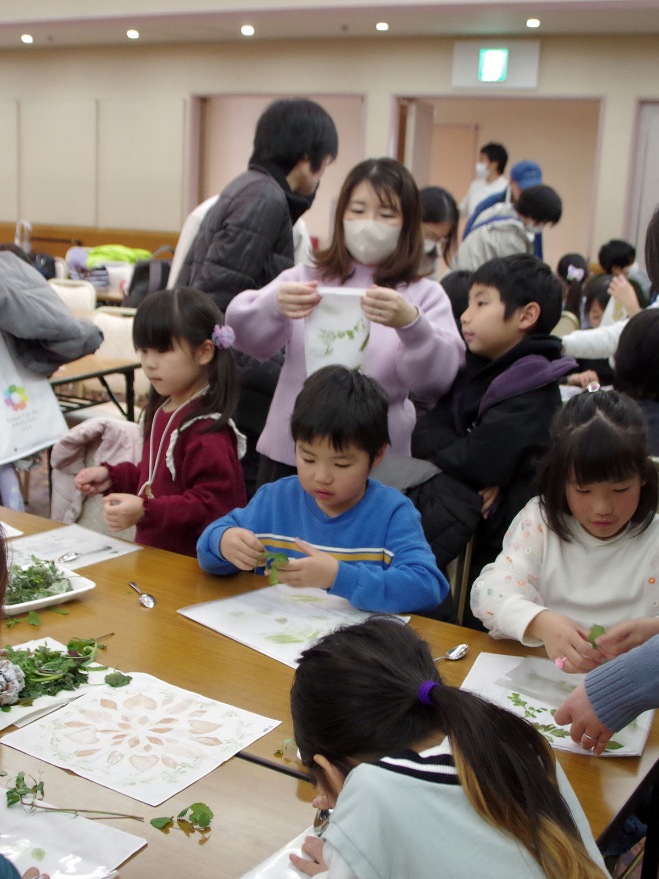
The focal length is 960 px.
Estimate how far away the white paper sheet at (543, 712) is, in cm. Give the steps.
Opposite edges: (471, 667), (643, 747)
True size ≈ 29.8 cm
Apparent size = √((643 − 471)² + (747 − 667)²) = 190 px
Distance from the camera = focal length × true size ÷ apparent size = 960 × 29.8 ÷ 190 = 150.6 cm
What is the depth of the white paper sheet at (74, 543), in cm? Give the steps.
Opposite edges: (6, 547), (141, 547)
True size ≈ 30.4 cm
Apparent size = 141 − 6 = 135 px
Distance from the camera = focal length × true size ÷ apparent size = 960 × 30.4 ÷ 135 = 216.2 cm
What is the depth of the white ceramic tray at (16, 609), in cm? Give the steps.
Opposite edges: (4, 614), (80, 574)
True size ≈ 16.3 cm
Apparent size = √((80 − 4)² + (614 − 574)²) = 86 px
Distance from the camera = focal length × true size ÷ apparent size = 960 × 16.3 ÷ 86 = 182.0 cm
